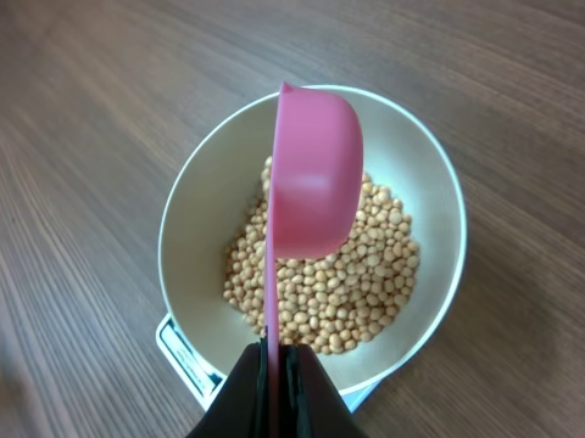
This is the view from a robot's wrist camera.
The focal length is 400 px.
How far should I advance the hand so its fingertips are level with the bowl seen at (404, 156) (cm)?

14.2 cm

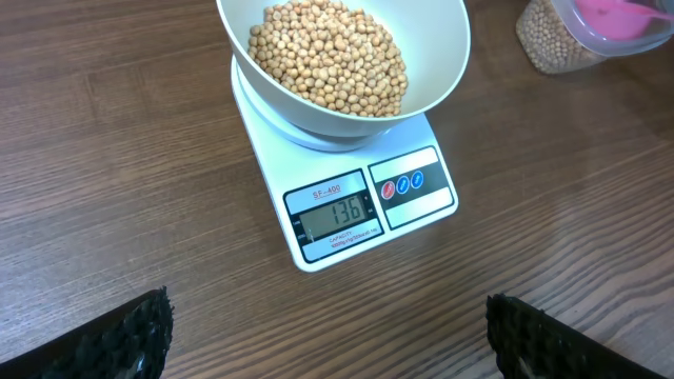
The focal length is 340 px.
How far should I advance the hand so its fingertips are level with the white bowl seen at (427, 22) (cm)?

22.3 cm

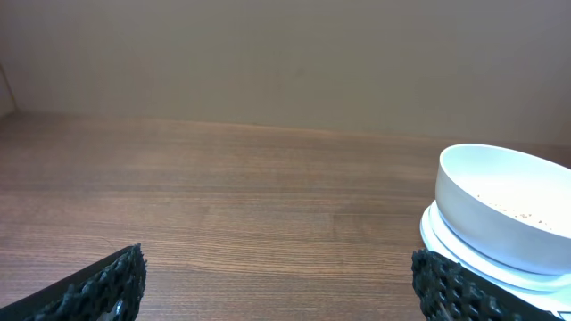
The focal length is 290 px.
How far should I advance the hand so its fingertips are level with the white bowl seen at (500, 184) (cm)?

24.3 cm

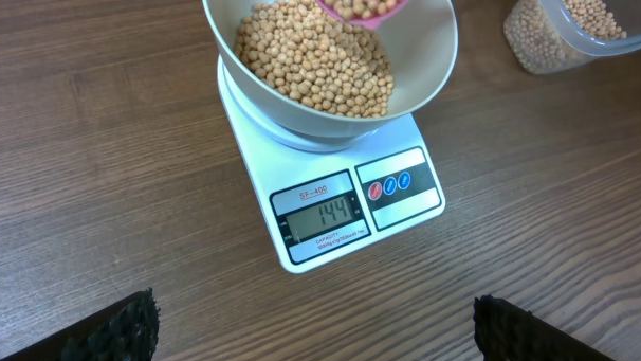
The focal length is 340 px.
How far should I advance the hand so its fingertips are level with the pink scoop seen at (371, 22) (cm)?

17.0 cm

